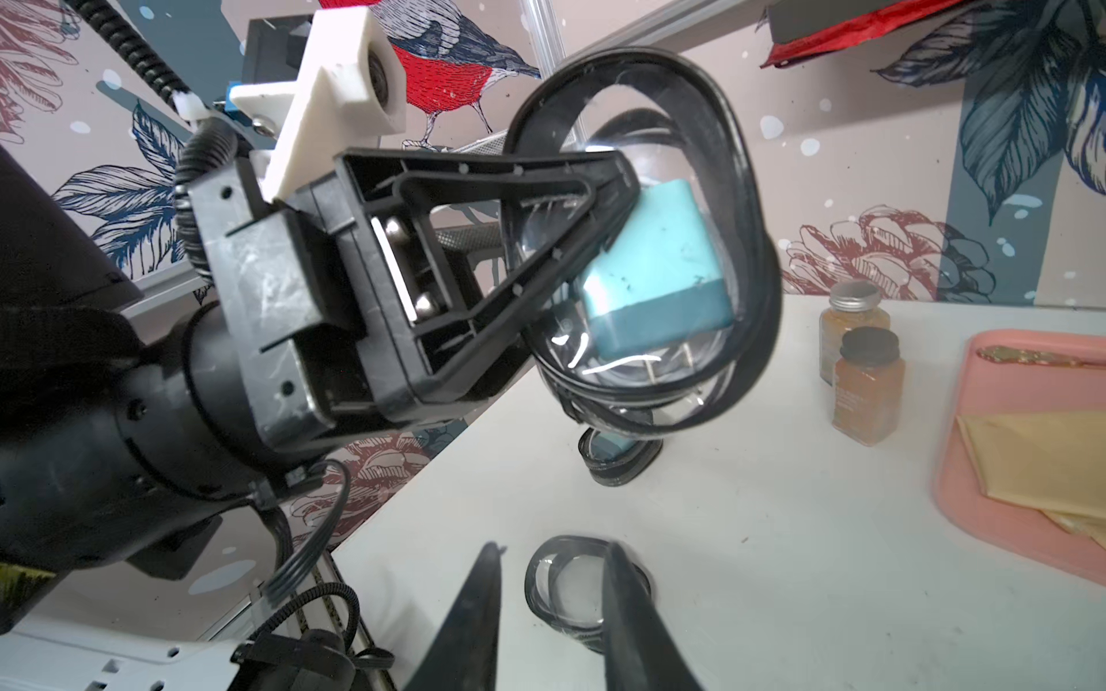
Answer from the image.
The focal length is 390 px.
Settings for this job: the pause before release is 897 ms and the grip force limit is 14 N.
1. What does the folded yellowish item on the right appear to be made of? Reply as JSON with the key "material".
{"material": "fabric"}
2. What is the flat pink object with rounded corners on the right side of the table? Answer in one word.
Tray
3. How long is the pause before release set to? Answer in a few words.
897 ms
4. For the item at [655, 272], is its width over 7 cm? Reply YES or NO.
NO.
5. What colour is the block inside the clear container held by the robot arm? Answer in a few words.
Teal, or light blue-green
